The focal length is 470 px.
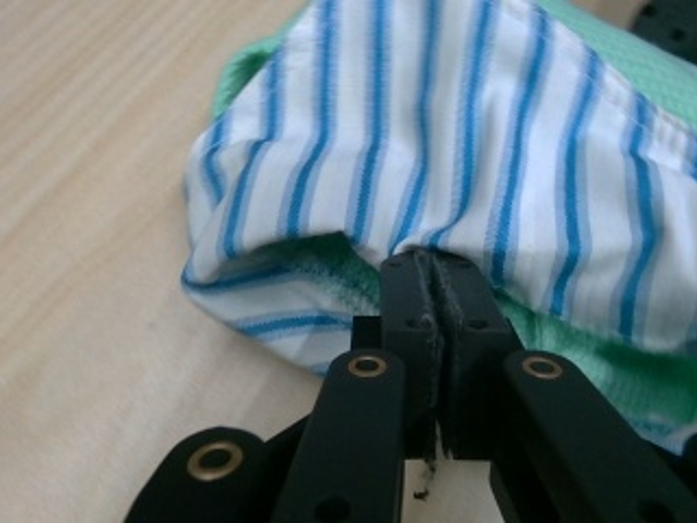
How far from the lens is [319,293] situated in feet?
0.354

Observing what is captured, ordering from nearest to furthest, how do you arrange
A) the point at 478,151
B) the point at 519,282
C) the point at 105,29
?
1. the point at 519,282
2. the point at 478,151
3. the point at 105,29

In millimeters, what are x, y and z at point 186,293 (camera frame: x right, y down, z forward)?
(-40, 8, 121)

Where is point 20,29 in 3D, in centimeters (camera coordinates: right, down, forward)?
(-10.8, -7.6, 16.3)

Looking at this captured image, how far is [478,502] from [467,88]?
0.098 m

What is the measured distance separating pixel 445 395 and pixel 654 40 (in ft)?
0.377

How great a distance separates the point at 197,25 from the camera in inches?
6.39

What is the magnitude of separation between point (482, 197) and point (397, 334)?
4.0 centimetres

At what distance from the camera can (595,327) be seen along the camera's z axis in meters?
0.085

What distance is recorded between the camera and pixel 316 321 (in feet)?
0.365

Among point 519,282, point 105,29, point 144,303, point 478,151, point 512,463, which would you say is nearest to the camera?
point 512,463

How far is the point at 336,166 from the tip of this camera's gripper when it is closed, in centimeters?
3.7

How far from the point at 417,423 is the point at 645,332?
4.6cm

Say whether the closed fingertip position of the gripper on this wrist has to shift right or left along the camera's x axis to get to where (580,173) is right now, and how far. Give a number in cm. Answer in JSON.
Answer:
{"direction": "right", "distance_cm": 3.3}

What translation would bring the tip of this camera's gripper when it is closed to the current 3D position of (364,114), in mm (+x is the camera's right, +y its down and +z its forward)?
(-14, -45, 8)

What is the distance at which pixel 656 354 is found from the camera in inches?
3.29

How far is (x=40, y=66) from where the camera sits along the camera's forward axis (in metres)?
0.157

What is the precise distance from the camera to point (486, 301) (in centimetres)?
8.0

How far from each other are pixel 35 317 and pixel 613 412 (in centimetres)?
13.5

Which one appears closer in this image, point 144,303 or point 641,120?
point 641,120

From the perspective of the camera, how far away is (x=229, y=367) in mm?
123

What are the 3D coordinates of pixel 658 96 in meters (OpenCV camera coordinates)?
(0.073, -0.039, 0.106)

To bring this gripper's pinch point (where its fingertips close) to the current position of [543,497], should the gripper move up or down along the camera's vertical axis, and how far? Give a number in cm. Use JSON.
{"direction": "down", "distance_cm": 2.3}

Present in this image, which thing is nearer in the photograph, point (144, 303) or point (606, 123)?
point (606, 123)

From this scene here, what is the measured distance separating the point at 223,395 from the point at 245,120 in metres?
0.069

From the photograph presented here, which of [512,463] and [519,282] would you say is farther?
[519,282]

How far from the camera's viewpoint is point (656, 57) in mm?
110
